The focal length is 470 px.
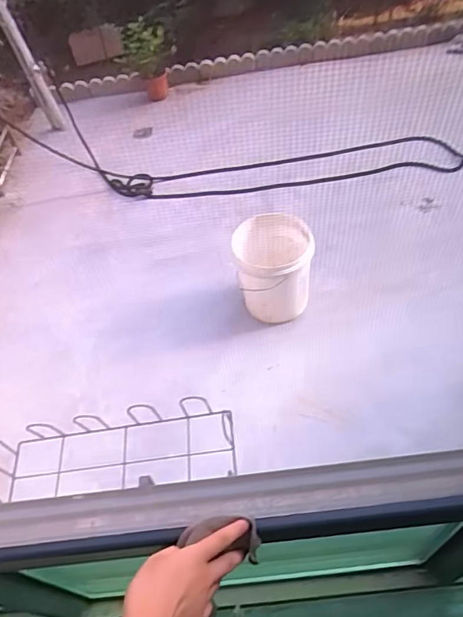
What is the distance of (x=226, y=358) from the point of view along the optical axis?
1899 millimetres

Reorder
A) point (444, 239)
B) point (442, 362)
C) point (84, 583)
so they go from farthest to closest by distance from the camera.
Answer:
point (444, 239) > point (442, 362) > point (84, 583)

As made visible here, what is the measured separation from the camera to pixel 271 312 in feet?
6.298

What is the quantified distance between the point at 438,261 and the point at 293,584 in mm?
1627

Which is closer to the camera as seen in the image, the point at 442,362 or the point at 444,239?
the point at 442,362

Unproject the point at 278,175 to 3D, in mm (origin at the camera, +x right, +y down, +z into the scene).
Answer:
(270, -765, 2704)

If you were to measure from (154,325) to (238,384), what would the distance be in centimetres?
50.7

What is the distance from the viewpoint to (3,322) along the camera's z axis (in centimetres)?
219.2

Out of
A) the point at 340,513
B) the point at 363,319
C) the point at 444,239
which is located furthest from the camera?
the point at 444,239

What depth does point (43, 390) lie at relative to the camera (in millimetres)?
1932

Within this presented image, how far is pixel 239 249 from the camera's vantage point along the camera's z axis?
178.0 centimetres

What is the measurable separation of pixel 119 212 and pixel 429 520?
94.64 inches

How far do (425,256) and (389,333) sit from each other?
52.3 centimetres

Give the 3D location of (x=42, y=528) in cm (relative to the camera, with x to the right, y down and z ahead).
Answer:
(-24.0, 27.9, 59.5)

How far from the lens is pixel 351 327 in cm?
192.5

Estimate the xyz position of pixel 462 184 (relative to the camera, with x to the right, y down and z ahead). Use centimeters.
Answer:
(123.8, -66.4, 251.6)

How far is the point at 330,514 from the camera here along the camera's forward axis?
49.3 cm

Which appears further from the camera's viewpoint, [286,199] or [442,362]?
[286,199]

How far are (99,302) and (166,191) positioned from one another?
813 millimetres

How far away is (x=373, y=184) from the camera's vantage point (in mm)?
2414

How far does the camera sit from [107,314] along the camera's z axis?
7.154 ft

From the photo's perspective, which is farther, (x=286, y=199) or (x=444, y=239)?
(x=286, y=199)

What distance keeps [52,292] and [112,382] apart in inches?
25.27
